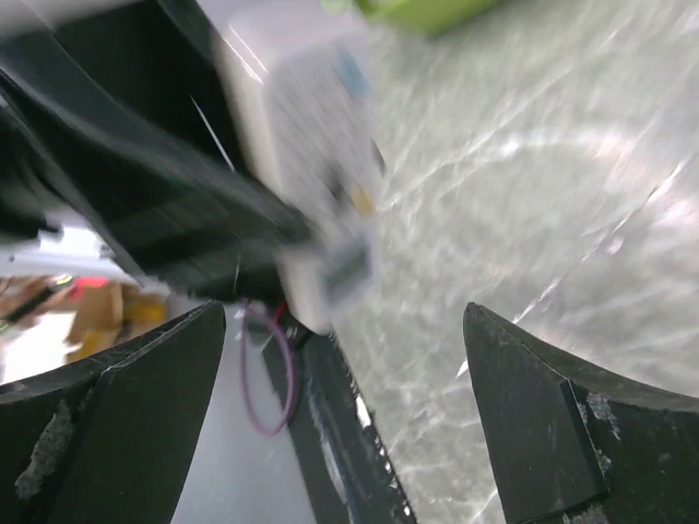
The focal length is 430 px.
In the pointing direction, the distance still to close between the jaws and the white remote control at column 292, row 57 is 42 mm.
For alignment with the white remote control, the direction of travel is left.
